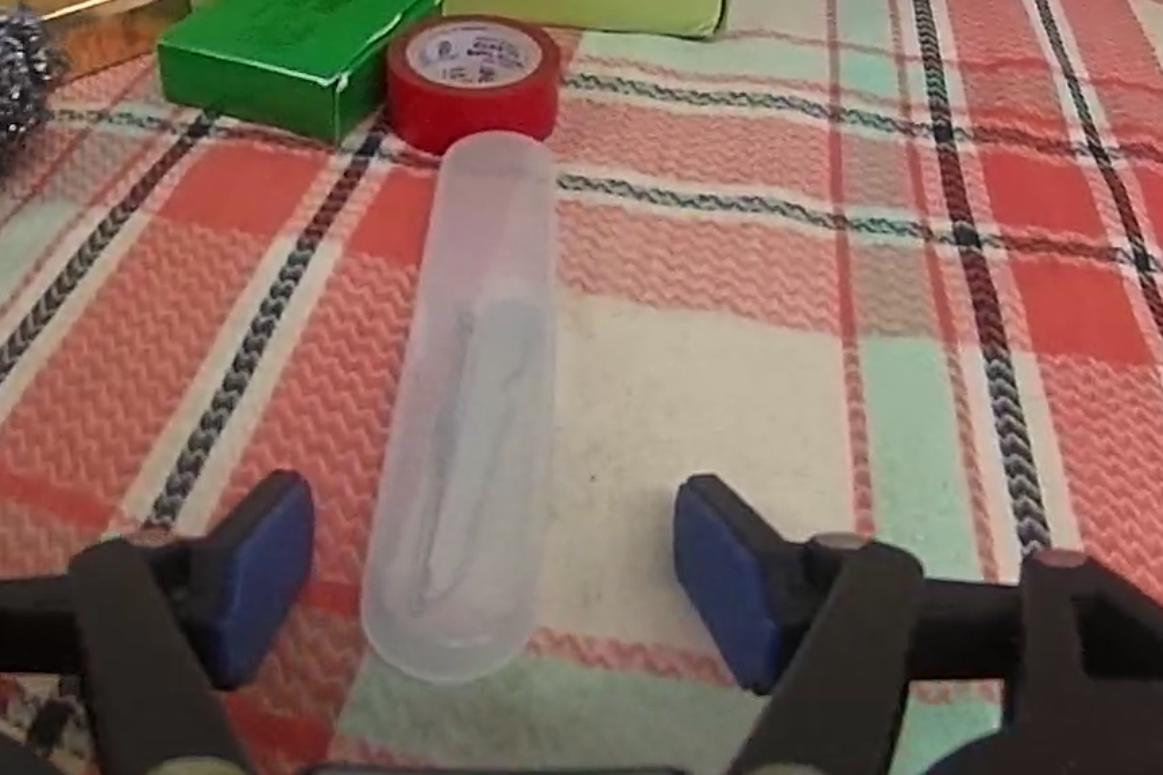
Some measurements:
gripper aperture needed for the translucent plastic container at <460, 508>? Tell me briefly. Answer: Edge to edge, the translucent plastic container at <460, 508> spans 2.5 centimeters.
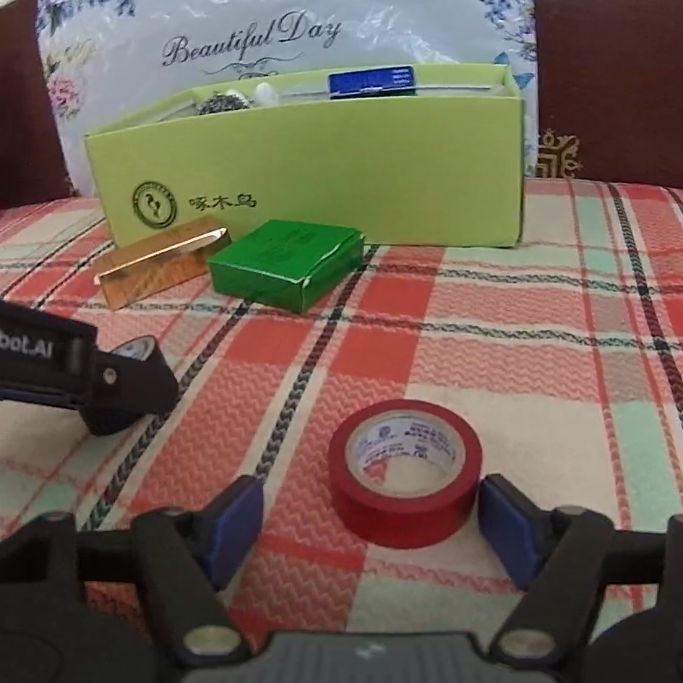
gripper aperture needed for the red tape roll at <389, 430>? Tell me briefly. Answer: Edge to edge, the red tape roll at <389, 430> spans 4.3 centimeters.
